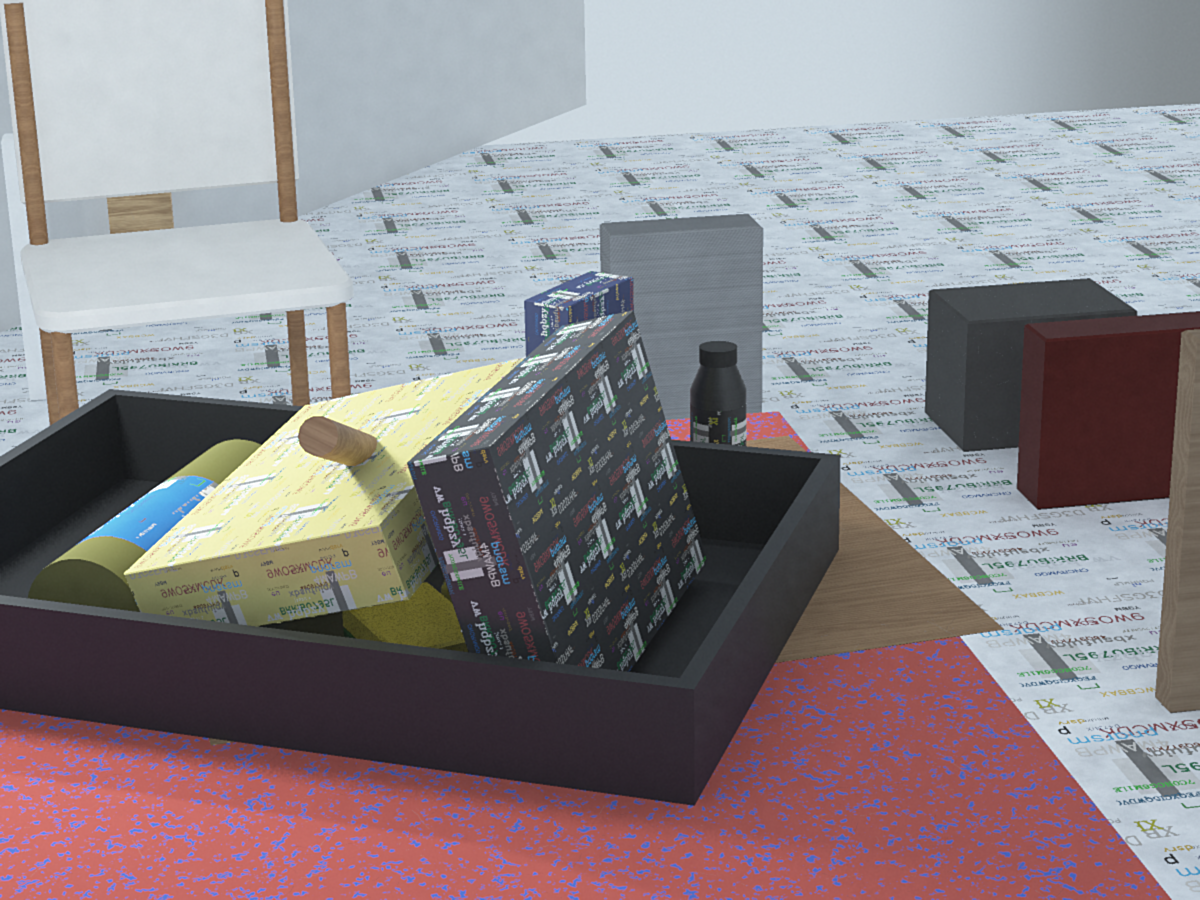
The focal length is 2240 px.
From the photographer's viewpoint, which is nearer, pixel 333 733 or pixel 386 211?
pixel 333 733

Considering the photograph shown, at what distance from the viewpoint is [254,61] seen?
3395 mm

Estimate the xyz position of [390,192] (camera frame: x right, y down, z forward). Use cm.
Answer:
(-52.5, -64.6, 562.1)

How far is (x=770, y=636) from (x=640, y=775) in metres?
0.188

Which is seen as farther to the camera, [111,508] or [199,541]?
[111,508]

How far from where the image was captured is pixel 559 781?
1325 mm

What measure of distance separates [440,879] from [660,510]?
0.380m

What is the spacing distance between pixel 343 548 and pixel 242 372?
2961mm

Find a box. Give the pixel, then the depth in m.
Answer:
(563, 504), 1.381 m

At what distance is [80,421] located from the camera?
1.747 meters

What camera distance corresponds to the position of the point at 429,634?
4.800 ft

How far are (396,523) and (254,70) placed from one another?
85.17 inches

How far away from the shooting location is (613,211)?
5.394 m

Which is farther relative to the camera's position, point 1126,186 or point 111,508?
point 1126,186

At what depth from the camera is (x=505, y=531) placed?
4.307 feet

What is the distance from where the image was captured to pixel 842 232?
203.43 inches

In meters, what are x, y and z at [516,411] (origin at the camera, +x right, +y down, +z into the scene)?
(-0.051, -0.023, 1.363)

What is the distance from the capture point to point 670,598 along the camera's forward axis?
1520mm
